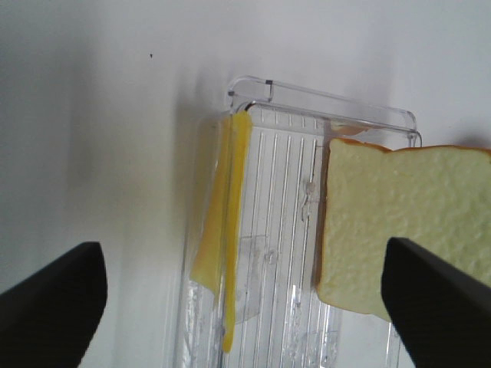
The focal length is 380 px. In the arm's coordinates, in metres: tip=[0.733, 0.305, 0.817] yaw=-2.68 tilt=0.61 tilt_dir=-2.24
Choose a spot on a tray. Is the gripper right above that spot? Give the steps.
Tray: pixel (285, 329)
Where the gripper would land: (150, 211)
Error right in the image: about 0.090 m
Error up in the image: about -0.088 m
Image right, in the arm's axes = (cos(yaw), sin(yaw)) = (cos(-2.68), sin(-2.68)) = (-0.895, -0.445)
Image up, in the arm's axes = (-sin(yaw), cos(yaw)) = (0.445, -0.895)
Move = error right * image right + error up * image up = 0.090 * (-0.895, -0.445) + (-0.088) * (0.445, -0.895) = (-0.120, 0.039) m
New position = tip + move = (0.733, 0.305) + (-0.120, 0.039) = (0.613, 0.344) m
Distance to move = sqrt((-0.120)^2 + 0.039^2) = 0.126 m
Lined up (within 0.02 m)? 0.126 >= 0.02, so no
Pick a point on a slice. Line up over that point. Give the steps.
Slice: pixel (426, 195)
Where the gripper would land: (150, 211)
Error right in the image: about 0.130 m
Error up in the image: about 0.009 m
Image right, in the arm's axes = (cos(yaw), sin(yaw)) = (cos(-2.68), sin(-2.68)) = (-0.895, -0.445)
Image up, in the arm's axes = (-sin(yaw), cos(yaw)) = (0.445, -0.895)
Move = error right * image right + error up * image up = 0.130 * (-0.895, -0.445) + 0.009 * (0.445, -0.895) = (-0.112, -0.066) m
New position = tip + move = (0.733, 0.305) + (-0.112, -0.066) = (0.621, 0.239) m
Distance to move = sqrt((-0.112)^2 + (-0.066)^2) = 0.130 m
Lined up before the move (within 0.02 m)? 0.130 >= 0.02, so no
